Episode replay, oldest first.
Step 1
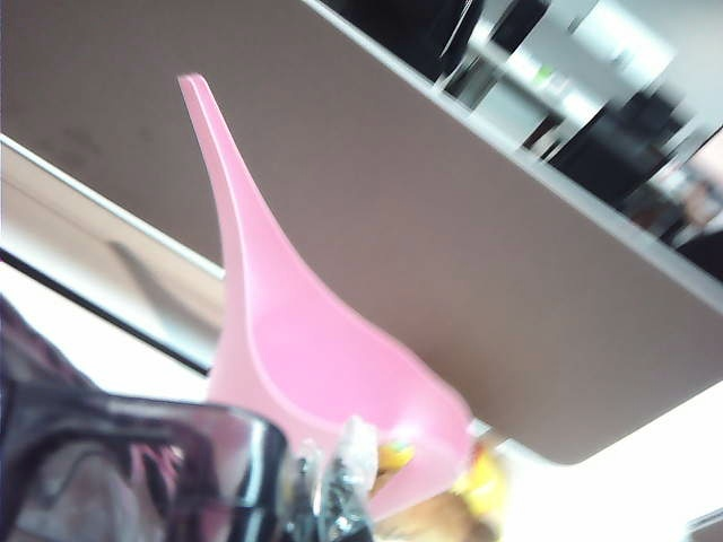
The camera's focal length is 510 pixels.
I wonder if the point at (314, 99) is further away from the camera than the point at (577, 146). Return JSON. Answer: {"answer": false}
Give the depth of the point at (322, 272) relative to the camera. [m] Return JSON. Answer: {"answer_m": 0.592}
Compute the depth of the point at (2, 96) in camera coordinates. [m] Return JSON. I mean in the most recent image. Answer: {"answer_m": 0.554}
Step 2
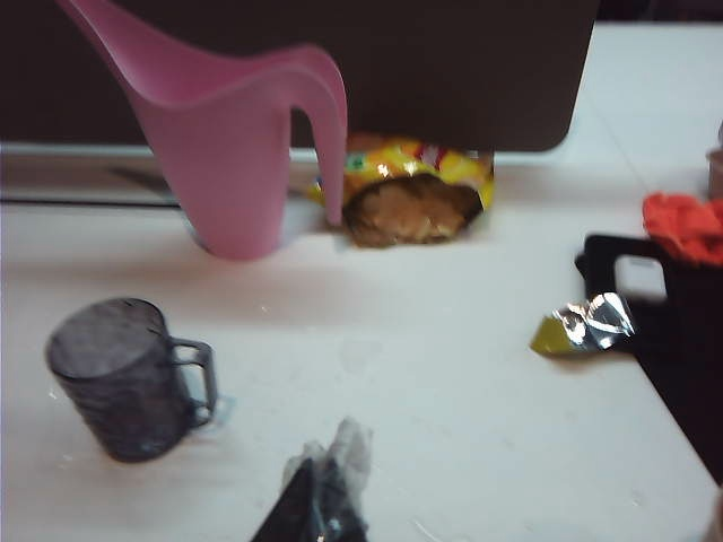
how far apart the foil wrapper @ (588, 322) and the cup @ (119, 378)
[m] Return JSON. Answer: {"answer_m": 0.375}
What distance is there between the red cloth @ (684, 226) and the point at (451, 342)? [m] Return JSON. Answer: {"answer_m": 0.291}
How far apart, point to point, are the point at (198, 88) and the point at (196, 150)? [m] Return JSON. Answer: {"answer_m": 0.099}
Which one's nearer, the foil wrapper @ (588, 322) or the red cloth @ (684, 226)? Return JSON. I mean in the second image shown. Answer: {"answer": "foil wrapper"}
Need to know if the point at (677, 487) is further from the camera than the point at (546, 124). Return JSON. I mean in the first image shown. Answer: {"answer": false}
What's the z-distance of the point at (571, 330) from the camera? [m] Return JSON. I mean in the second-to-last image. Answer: {"answer_m": 0.557}
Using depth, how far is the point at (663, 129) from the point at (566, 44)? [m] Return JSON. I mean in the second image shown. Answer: {"answer_m": 0.321}
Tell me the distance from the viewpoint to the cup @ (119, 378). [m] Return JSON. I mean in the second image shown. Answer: {"answer_m": 0.336}
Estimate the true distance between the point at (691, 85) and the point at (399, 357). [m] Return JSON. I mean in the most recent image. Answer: {"answer_m": 0.864}
